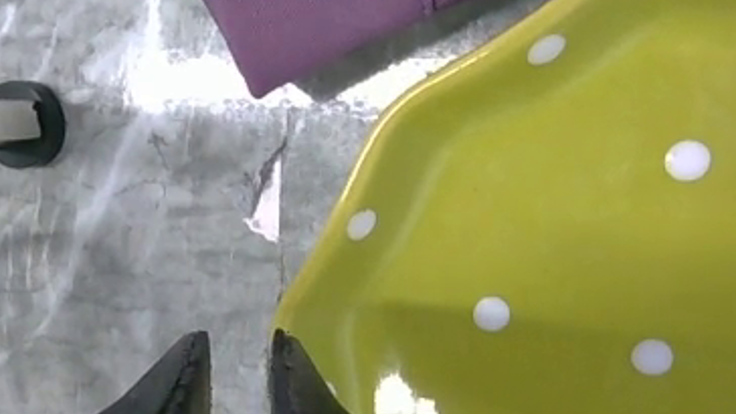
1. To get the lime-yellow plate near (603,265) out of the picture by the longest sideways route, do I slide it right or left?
left
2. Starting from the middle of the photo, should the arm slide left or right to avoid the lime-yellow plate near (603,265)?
left
